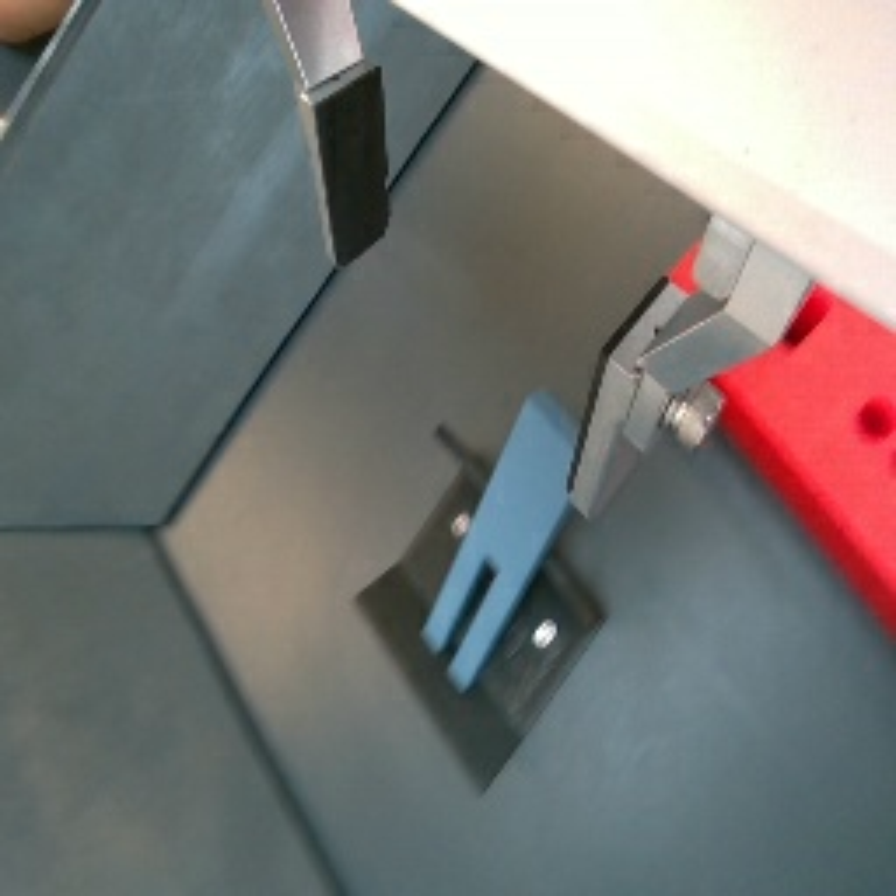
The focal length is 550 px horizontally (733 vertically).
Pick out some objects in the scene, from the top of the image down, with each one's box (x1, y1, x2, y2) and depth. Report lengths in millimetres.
red plastic block: [718, 287, 896, 637], 277 mm
blue forked plastic part: [424, 392, 574, 690], 282 mm
black plastic holder: [357, 427, 606, 791], 344 mm

